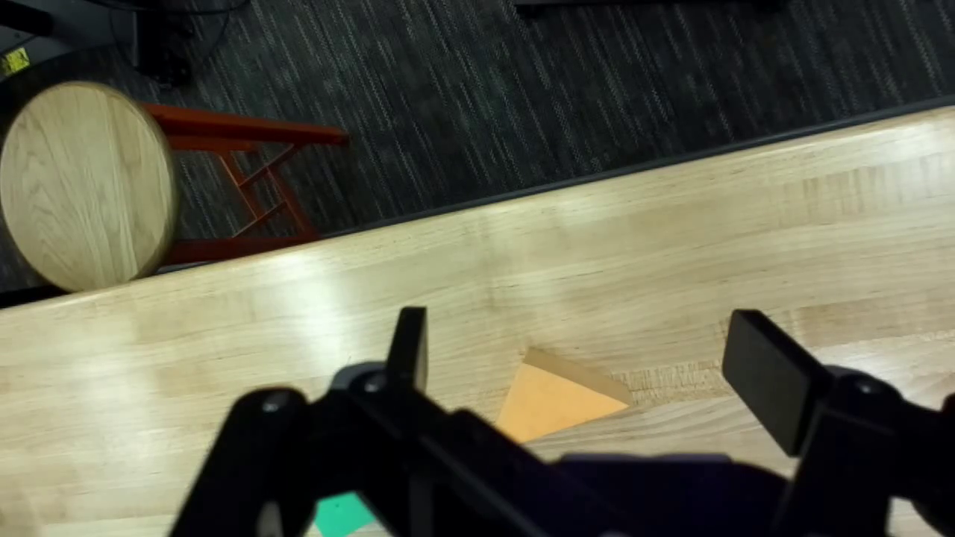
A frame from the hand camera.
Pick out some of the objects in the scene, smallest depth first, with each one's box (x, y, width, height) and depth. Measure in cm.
1. orange triangular block: [496, 349, 136, 93]; 35.5 cm
2. round wooden stool: [0, 82, 178, 209]; 83.8 cm

